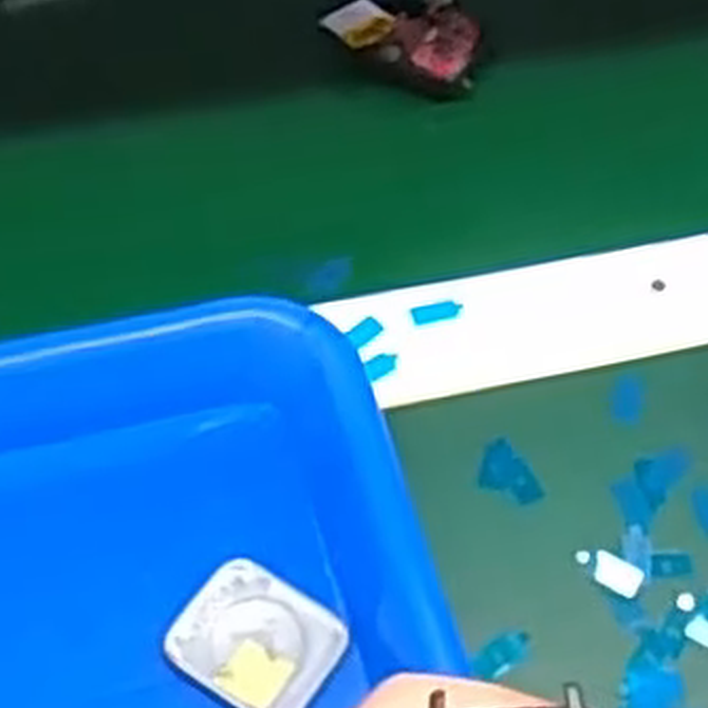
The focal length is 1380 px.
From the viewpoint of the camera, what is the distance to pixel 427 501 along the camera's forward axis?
380 mm

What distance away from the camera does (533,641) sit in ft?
1.171

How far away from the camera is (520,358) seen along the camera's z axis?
0.406m

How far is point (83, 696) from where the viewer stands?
349 millimetres

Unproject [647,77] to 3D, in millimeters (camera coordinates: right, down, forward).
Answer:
(104, -98, 485)

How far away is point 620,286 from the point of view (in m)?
0.430

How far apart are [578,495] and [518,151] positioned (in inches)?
5.88

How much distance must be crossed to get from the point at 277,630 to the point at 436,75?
0.701 feet

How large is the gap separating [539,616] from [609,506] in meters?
0.040

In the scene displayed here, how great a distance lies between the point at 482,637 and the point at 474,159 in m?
0.190

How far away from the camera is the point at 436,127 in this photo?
482 mm

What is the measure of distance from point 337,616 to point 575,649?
0.062 metres

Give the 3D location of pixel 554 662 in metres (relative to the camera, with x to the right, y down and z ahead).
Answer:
(0.051, 0.079, 0.353)

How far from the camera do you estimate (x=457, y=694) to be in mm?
240

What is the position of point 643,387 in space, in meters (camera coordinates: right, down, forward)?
(0.086, 0.010, 0.407)

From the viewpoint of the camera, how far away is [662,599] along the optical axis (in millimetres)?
367

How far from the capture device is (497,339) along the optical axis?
16.22 inches
